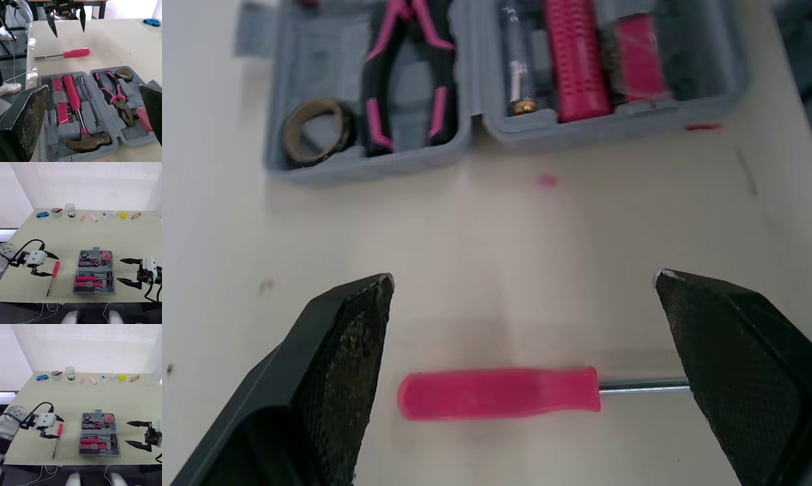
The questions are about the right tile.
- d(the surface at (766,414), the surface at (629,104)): 14.6 cm
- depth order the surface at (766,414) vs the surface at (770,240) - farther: the surface at (770,240)
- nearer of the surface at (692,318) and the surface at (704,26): the surface at (692,318)
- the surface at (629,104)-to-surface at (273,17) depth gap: 5.8 cm
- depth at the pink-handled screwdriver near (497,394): 16.0 cm
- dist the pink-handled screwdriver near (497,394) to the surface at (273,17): 25.0 cm
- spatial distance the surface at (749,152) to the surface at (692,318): 13.1 cm
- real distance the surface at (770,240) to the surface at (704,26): 10.6 cm
